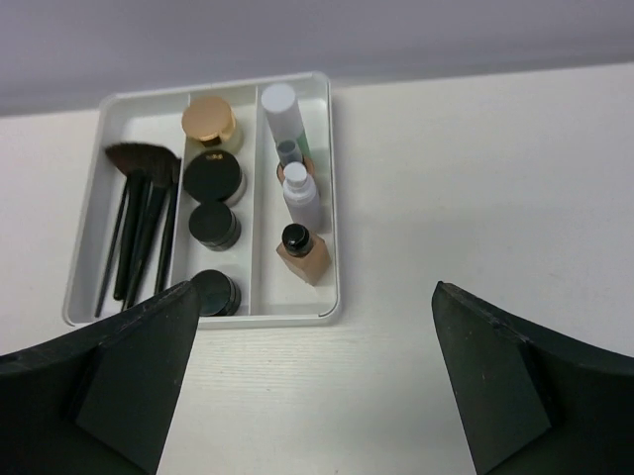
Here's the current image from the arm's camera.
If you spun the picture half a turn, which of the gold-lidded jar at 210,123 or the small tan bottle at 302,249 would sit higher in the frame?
the small tan bottle

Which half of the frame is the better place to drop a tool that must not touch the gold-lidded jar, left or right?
right

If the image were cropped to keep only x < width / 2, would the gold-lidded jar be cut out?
no

